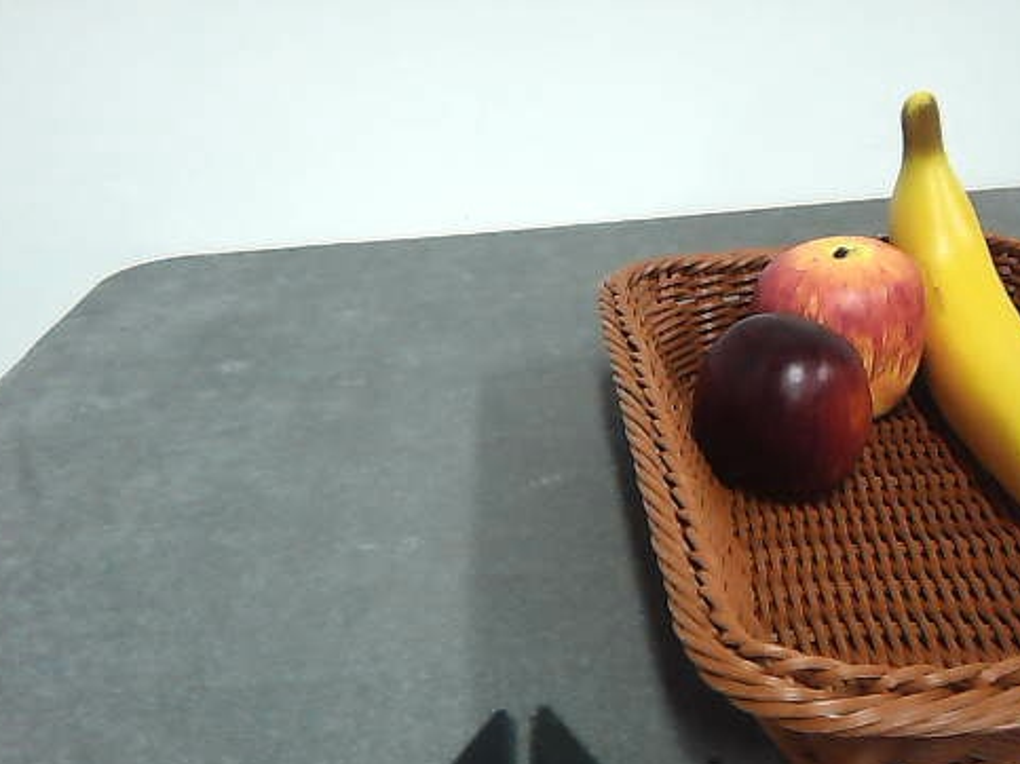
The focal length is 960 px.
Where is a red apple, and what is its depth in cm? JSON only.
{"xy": [858, 285], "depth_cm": 36.6}
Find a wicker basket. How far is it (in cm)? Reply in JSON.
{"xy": [919, 634], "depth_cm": 29.2}
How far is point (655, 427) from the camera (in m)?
0.308
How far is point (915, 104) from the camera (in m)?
0.384
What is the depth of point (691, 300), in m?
0.446
